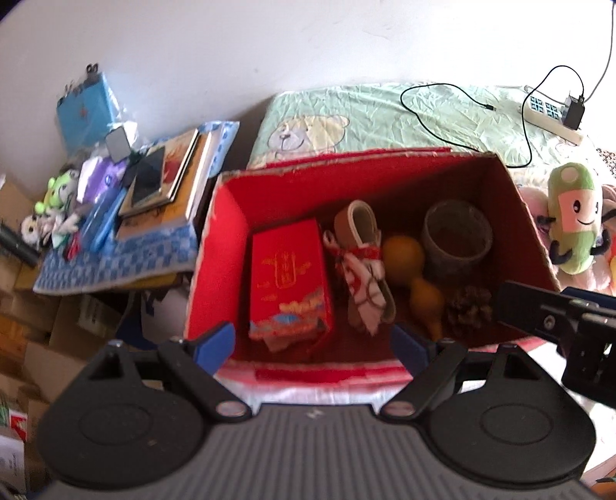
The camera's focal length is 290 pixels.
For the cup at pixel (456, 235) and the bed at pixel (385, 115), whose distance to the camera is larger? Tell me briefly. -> It would be the bed.
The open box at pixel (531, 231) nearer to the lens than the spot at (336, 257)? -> yes
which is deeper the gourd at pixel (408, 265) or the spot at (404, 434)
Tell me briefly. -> It would be the gourd at pixel (408, 265).
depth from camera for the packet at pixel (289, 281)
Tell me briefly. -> The depth is 11.6 inches.
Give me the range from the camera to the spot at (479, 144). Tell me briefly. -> Maybe 16.9 inches.
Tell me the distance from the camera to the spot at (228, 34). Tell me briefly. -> Its depth is about 18.6 inches.
